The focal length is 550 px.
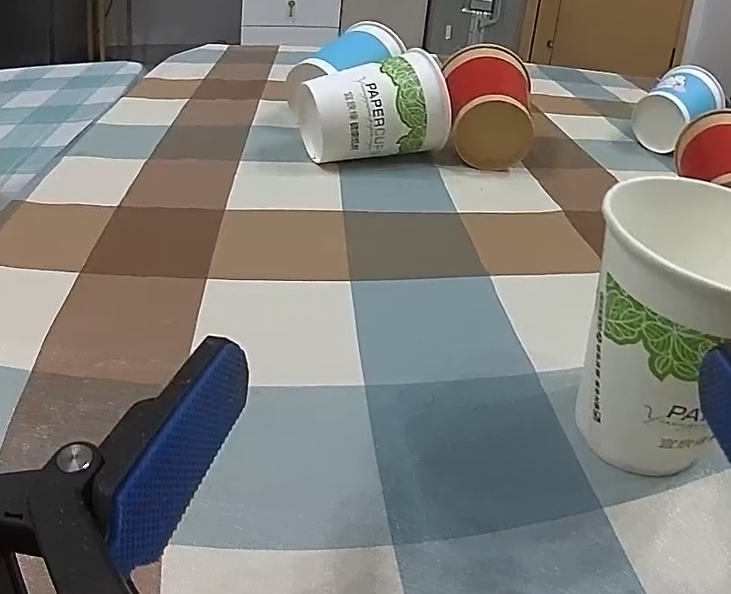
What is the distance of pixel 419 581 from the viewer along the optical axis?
15.4 cm

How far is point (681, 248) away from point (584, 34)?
10.201 ft

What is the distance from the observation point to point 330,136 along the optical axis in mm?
357

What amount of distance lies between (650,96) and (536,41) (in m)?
2.65

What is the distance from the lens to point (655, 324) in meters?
0.14

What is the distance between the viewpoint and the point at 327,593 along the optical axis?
149mm

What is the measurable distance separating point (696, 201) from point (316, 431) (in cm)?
16.8

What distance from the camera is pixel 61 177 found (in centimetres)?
34.9

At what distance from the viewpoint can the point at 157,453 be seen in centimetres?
8.5

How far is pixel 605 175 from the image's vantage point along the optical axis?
403 mm

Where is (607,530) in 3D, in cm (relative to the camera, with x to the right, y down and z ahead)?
(7.9, 8.6, 16.6)

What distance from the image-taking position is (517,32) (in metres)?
1.87

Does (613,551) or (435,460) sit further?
(435,460)

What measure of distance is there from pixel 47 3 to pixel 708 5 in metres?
3.62

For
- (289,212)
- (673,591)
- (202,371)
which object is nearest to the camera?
(202,371)

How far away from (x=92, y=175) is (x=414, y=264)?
0.800 ft

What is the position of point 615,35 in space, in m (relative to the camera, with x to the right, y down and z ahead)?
(1.455, -1.529, 2.701)

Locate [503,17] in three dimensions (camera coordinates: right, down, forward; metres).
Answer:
(0.504, -1.062, 1.830)

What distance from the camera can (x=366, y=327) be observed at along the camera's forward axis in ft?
0.83

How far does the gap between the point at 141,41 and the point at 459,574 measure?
96.29 inches

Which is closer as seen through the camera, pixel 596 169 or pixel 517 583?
pixel 517 583

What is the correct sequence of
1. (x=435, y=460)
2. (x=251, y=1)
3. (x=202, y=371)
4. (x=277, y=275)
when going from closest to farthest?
(x=202, y=371) → (x=435, y=460) → (x=277, y=275) → (x=251, y=1)

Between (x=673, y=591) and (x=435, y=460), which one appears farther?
(x=435, y=460)
